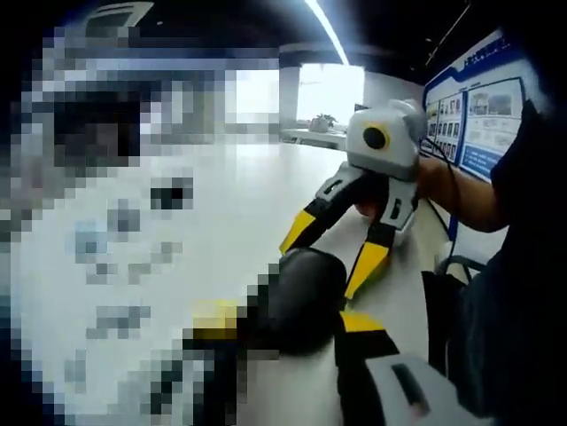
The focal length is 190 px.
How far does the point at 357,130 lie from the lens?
158 mm

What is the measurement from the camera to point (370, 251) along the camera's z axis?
0.135m

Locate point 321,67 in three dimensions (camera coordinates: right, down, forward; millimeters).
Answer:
(770, -3713, 3253)

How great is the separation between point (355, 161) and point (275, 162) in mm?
341

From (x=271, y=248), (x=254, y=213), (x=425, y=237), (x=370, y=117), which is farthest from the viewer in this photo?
(x=425, y=237)

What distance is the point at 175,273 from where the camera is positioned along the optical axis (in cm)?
14.5

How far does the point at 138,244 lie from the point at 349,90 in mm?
4758

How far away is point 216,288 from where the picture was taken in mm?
138

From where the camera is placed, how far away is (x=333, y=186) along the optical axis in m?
0.192

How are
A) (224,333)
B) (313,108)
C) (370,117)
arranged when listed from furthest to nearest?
(313,108) > (370,117) > (224,333)

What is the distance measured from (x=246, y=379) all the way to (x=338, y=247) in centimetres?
15.6

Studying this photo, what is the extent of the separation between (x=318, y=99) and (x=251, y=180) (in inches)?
176.89

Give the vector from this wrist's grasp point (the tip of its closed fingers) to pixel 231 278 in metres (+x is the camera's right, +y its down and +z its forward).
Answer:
(-0.046, -0.003, 0.026)

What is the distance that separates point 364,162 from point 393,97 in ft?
15.393

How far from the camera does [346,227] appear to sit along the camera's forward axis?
233mm

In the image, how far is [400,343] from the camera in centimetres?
9.9

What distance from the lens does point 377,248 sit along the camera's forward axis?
0.441ft

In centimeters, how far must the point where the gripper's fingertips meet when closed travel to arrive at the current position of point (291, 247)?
5.6

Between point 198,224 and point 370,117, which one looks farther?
point 198,224

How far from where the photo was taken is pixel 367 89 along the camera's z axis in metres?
3.229

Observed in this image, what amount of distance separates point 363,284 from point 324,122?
2.582 metres

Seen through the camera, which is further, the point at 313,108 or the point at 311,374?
the point at 313,108

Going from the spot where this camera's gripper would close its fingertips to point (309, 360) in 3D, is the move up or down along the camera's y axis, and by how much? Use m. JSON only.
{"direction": "down", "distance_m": 0.036}

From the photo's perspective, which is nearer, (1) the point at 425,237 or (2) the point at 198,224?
(2) the point at 198,224

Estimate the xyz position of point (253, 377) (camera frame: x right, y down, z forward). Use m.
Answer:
(-0.021, 0.092, 0.082)

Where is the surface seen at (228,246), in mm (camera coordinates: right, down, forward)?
(-63, 24, 186)

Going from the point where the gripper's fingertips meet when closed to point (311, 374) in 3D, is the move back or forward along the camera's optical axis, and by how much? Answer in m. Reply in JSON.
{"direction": "back", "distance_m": 0.038}
